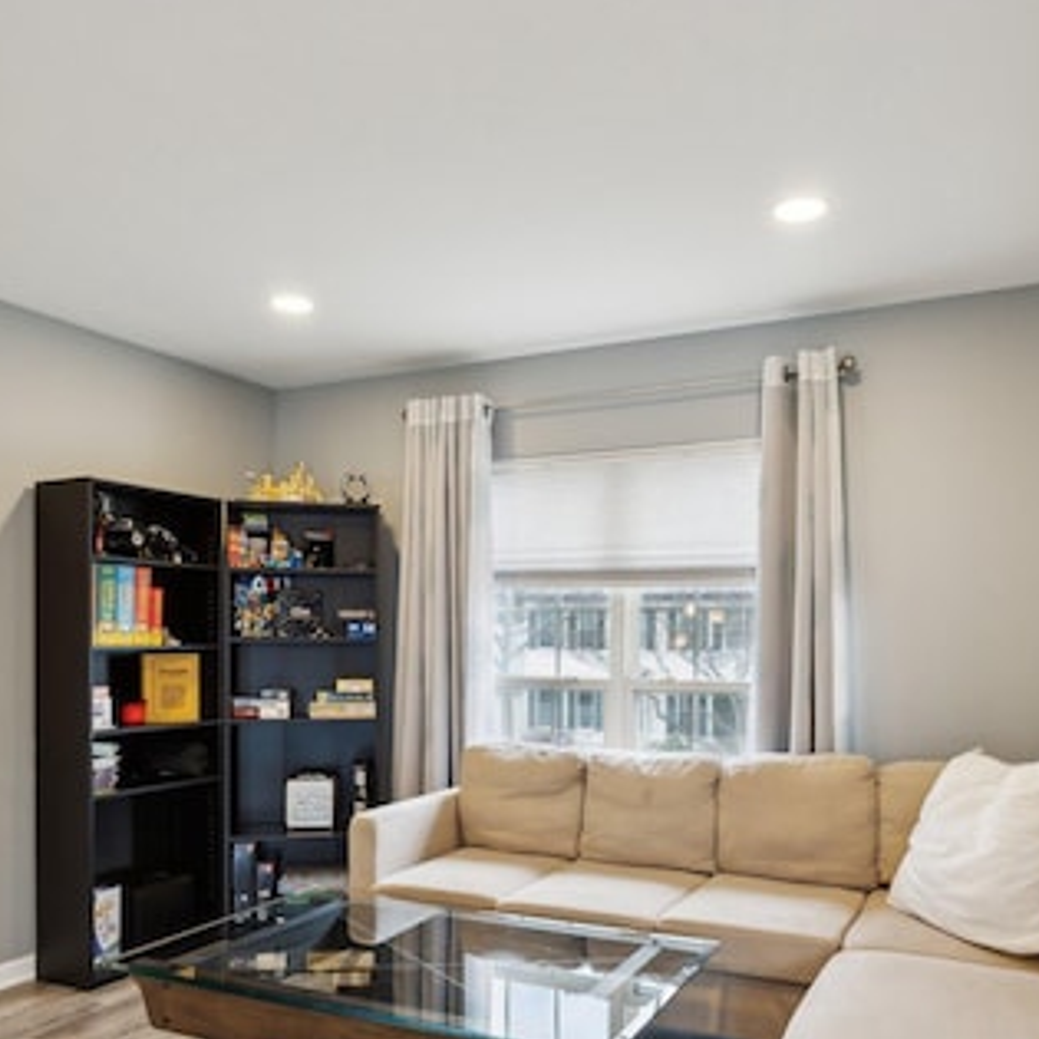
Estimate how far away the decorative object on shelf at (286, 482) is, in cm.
430.1
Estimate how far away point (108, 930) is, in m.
3.578
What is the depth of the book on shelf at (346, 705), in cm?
425.6
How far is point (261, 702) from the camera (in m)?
4.199
